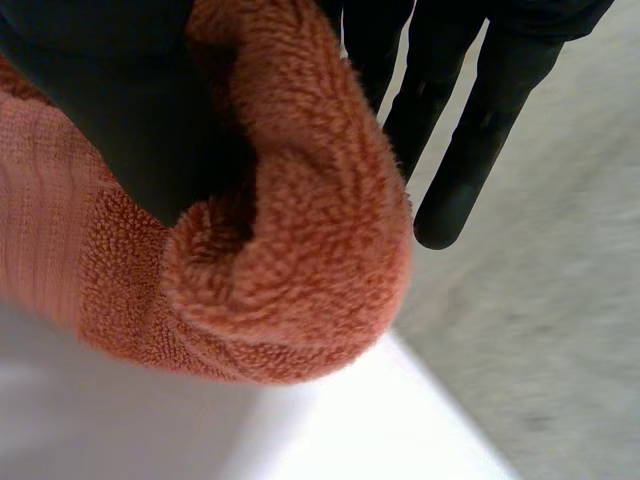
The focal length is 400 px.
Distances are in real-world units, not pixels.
The estimated distance from the point at (485, 448) to the point at (554, 312) is 210 millimetres.
Measured from the camera, the point at (527, 168) is 587 millimetres away.
Relative to the camera, the point at (497, 352) sits at a depth of 558 millimetres.
From where the picture was taken, the point at (554, 312) is about 537 millimetres away.
The photo places the point at (530, 142) at a depth of 592 millimetres.
In camera coordinates, the point at (489, 211) has a depth of 599 millimetres.
